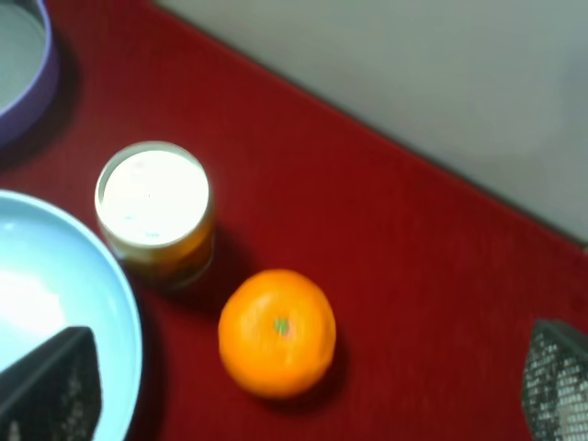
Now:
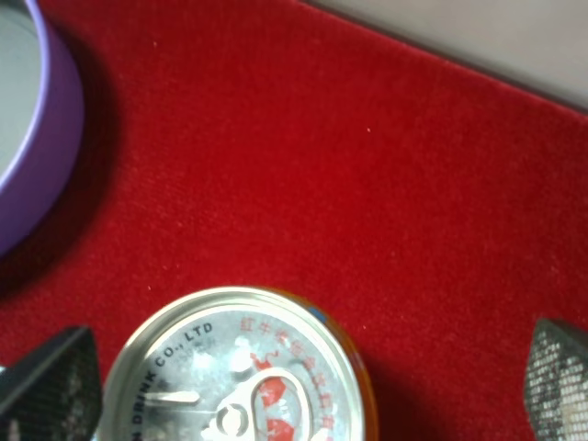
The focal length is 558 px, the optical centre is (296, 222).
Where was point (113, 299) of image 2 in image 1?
[69, 173]
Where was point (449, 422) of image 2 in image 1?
[252, 247]
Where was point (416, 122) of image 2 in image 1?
[252, 100]
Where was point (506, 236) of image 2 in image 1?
[291, 162]
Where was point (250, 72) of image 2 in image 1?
[161, 60]
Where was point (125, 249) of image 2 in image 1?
[78, 147]
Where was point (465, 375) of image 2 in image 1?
[263, 226]
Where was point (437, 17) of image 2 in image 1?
[267, 46]
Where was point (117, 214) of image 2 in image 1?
[74, 128]
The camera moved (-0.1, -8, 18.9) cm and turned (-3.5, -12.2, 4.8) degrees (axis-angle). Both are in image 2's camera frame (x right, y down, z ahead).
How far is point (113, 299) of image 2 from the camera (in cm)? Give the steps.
Match in image 1: (69, 173)
Lens distortion: small
Without the rotation = (69, 173) rotated by (3.5, 12.2, -4.8) degrees = (193, 156)
Shift in y = 156 - 299 = -143 px
Pixels from centre = 156 - 222 = -66 px
Depth = (focal length * move down - pixels from centre * move ahead) / shift = (558 * (-8) - (-66) * 18.9) / (-143) = (-4464 - (-1247.4)) / (-143) = -3216.6 / (-143) = 22.5 cm
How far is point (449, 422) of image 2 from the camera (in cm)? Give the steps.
Match in image 1: (252, 247)
Lens distortion: small
Without the rotation = (252, 247) rotated by (3.5, 12.2, -4.8) degrees = (372, 211)
Shift in y = 211 - 422 = -211 px
Pixels from centre = 211 - 222 = -11 px
Depth = (focal length * move down - pixels from centre * move ahead) / shift = (558 * (-8) - (-11) * 18.9) / (-211) = (-4464 - (-207.9)) / (-211) = -4256.1 / (-211) = 20.2 cm
